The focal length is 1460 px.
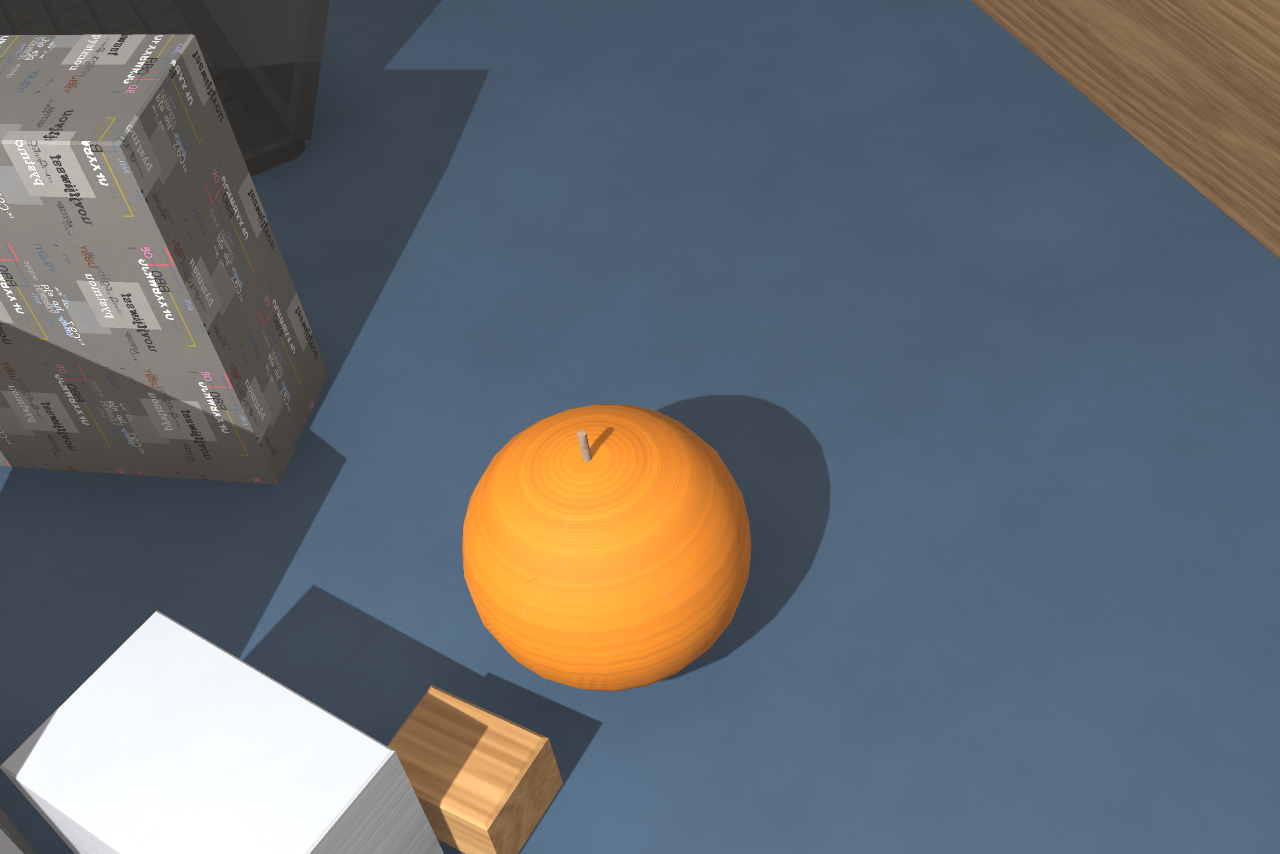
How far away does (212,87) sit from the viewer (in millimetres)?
450

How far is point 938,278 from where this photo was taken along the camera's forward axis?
53.9cm

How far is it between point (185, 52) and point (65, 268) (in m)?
0.075

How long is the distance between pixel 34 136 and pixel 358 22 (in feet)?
1.068

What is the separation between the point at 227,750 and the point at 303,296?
0.254m

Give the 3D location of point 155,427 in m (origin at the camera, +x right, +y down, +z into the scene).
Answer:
(-0.165, 0.000, 0.497)

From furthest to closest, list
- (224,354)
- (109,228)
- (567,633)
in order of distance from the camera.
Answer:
(224,354) > (109,228) > (567,633)

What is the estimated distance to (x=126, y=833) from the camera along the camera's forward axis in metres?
0.350

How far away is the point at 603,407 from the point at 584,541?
4.9cm

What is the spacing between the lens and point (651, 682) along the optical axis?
1.349ft

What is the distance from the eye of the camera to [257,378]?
0.489 metres

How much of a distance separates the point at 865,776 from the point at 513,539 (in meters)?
0.119

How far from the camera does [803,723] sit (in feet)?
1.378

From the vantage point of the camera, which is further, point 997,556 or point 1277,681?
point 997,556

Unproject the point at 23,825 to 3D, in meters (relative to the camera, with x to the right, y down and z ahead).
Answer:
(-0.181, 0.117, 0.429)

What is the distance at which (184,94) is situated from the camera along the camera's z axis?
434 millimetres

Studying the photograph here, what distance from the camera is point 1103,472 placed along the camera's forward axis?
46.9 centimetres

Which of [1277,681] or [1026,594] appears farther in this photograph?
[1026,594]

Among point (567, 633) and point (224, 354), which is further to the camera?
point (224, 354)

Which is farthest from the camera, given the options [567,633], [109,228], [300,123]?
[300,123]

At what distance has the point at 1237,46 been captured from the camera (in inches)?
82.16

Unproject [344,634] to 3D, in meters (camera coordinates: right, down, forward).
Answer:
(-0.093, 0.066, 0.462)

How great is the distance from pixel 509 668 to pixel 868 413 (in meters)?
0.151
